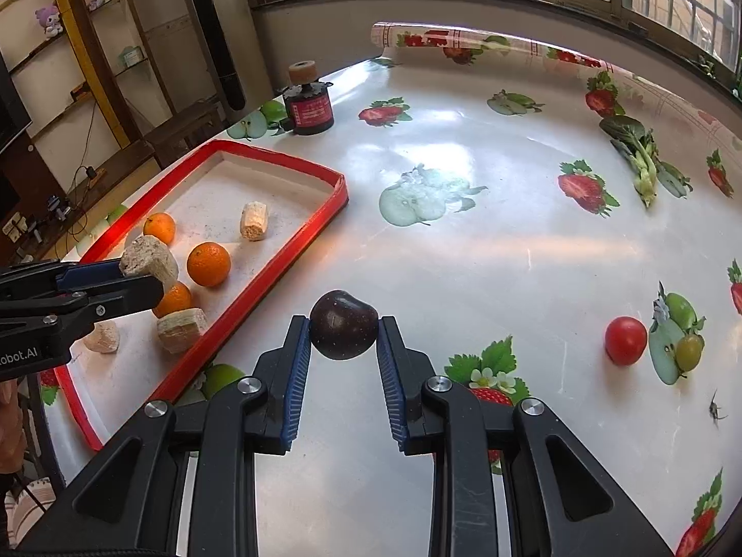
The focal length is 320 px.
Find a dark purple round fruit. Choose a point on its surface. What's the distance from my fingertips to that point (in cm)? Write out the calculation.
Where the fingertips would meet: at (343, 330), depth ≈ 12.9 cm
Dark purple round fruit: at (342, 322), depth ≈ 11.4 cm
Ahead = object depth - fingertip depth = 11.4 - 12.9 = -1.5 cm
Right of the fingertips ≈ 0.0 cm
Down from the fingertips ≈ -0.8 cm
Straight-line distance = √(ahead² + right² + down²) = √((-1.5)² + 0.0² + (-0.8)²) = 1.7 cm
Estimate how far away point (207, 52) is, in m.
1.531
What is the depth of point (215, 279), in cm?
22.9
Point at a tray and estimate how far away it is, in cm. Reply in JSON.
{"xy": [206, 190], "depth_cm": 33.1}
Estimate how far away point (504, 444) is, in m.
0.060
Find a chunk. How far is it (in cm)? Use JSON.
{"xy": [147, 255], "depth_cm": 15.1}
